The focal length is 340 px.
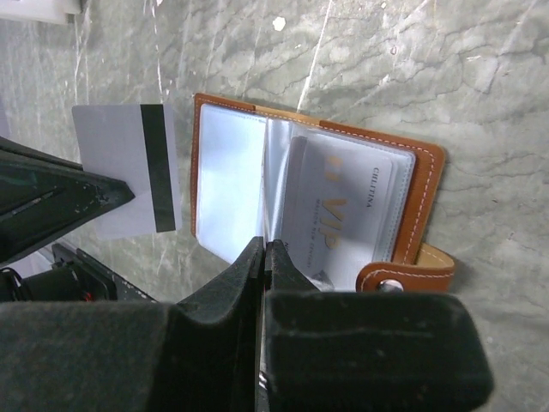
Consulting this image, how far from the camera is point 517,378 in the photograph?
0.428 ft

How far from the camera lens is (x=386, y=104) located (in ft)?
0.466

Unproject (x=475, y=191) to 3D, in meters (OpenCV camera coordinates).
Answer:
(0.074, -0.004, 0.127)

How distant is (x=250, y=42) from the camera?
18.4cm

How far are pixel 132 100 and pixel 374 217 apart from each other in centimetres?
23.0

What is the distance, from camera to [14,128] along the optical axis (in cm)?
55.2

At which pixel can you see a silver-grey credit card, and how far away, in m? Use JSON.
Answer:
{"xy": [121, 172], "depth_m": 0.203}

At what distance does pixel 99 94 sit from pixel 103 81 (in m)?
0.017

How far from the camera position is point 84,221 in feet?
0.655

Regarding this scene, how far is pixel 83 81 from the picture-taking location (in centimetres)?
33.5

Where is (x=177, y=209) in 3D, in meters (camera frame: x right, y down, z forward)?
(-0.068, 0.004, 0.222)

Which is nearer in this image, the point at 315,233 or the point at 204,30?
the point at 315,233

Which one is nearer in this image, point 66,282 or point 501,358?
point 501,358

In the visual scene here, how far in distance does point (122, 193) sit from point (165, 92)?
8.7cm

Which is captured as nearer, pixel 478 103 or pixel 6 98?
pixel 478 103

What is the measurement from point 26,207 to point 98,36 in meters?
0.190

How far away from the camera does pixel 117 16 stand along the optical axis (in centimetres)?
26.7

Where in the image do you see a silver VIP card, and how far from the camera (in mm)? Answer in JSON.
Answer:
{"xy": [339, 209], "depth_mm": 164}

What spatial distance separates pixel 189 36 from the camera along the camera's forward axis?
8.51 inches
